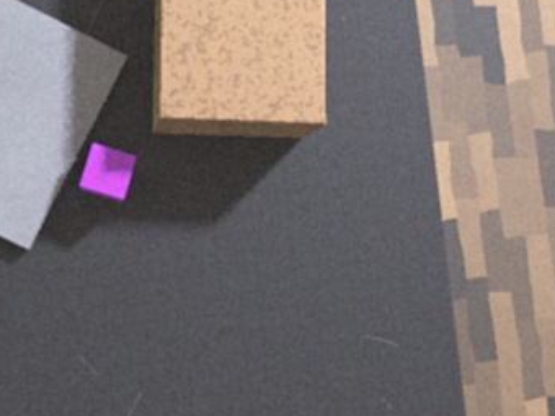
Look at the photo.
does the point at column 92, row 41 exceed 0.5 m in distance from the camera No
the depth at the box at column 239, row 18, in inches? Approx. 12.7 in
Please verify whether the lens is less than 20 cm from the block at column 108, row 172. No
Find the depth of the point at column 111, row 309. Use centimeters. Approx. 33.6 cm
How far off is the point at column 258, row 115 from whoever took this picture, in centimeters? Approx. 32.2 cm
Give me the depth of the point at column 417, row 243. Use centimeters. Approx. 37.7 cm
